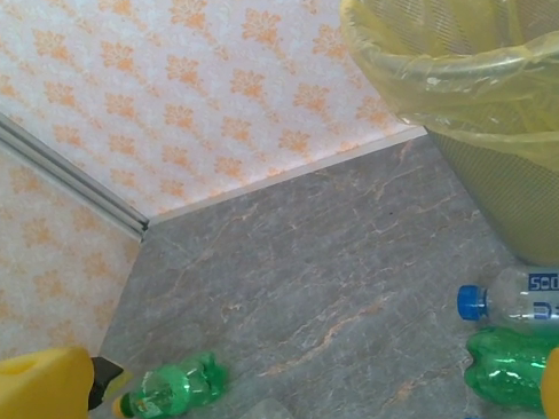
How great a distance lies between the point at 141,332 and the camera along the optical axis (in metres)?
0.734

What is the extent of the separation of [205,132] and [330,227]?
276 mm

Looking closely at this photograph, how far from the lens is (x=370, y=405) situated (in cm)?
44.0

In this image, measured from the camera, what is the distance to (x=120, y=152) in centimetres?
82.2

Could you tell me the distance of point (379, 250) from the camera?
0.541 m

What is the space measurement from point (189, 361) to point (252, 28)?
0.424 metres

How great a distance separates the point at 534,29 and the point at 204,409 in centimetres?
56.4

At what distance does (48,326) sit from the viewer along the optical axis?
2.608ft

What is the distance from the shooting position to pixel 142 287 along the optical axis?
805mm

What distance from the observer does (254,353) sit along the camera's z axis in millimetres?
568

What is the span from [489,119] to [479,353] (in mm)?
215

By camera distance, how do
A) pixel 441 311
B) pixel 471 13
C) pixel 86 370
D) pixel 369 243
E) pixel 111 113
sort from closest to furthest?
pixel 86 370 < pixel 471 13 < pixel 441 311 < pixel 369 243 < pixel 111 113

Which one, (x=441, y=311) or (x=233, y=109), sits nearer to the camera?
(x=441, y=311)

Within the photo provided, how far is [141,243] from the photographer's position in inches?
37.60

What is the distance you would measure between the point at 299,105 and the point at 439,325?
375 millimetres

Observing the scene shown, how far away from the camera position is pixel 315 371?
50.0cm

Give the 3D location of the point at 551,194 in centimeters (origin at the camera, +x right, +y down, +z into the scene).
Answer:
(18.8, -1.1, 29.4)

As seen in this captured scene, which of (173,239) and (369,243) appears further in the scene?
(173,239)

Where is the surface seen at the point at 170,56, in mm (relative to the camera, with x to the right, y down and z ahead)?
(-152, -215, 637)

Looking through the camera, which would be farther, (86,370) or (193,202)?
(193,202)

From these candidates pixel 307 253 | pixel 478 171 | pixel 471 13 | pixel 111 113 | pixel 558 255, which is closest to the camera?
pixel 478 171

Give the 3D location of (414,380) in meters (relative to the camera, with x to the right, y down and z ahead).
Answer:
(0.131, 0.166, 0.427)

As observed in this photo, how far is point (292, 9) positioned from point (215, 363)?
0.445 metres
